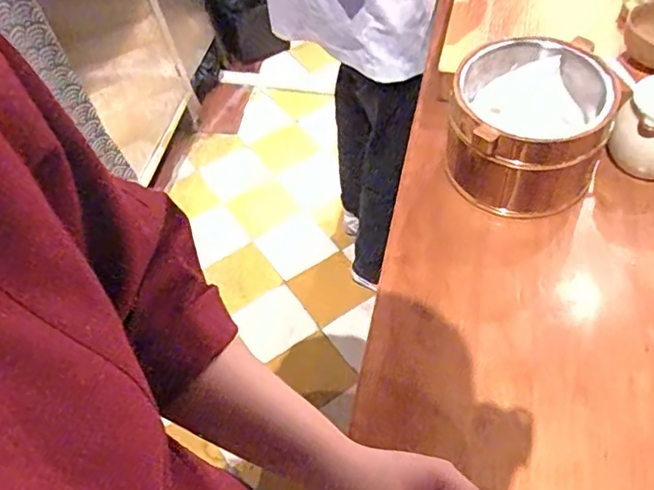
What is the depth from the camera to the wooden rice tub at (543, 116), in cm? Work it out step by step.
Opposite edges: (533, 37), (533, 218)
Actual size parallel to the image plane ≈ 23.0 cm
Size in the image = 218 - 37 = 181 px
Focal length ≈ 560 px
Distance from the camera = focal length * actual size / size in the image = 560 * 23.0 / 181 = 71.2 cm
